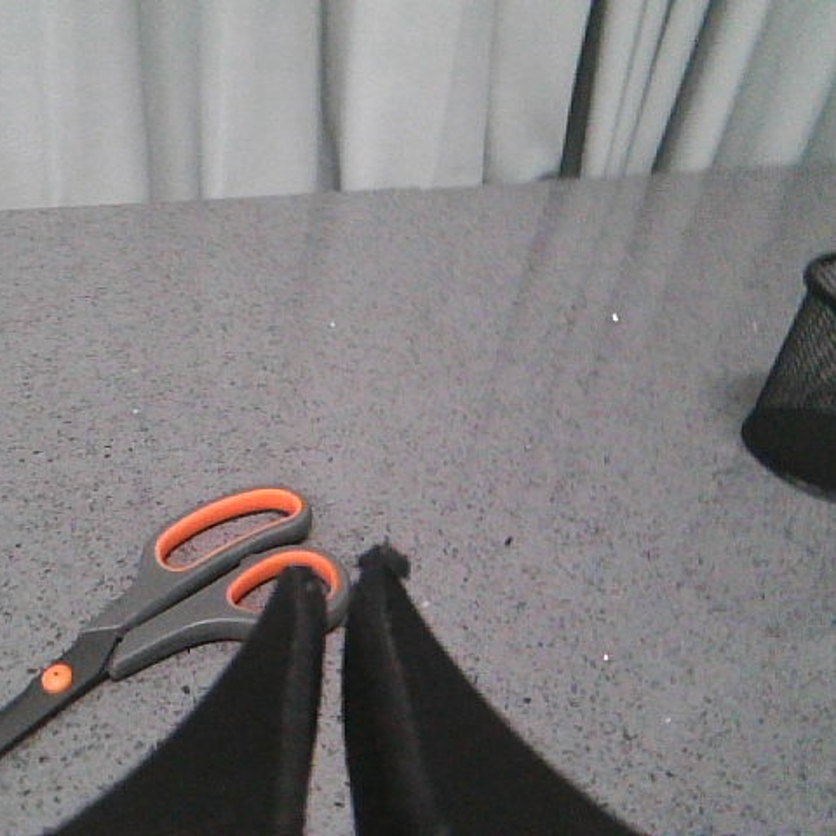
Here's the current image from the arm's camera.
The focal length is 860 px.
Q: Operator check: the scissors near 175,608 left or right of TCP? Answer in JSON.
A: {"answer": "left"}
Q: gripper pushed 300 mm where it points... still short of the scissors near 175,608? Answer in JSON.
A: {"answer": false}
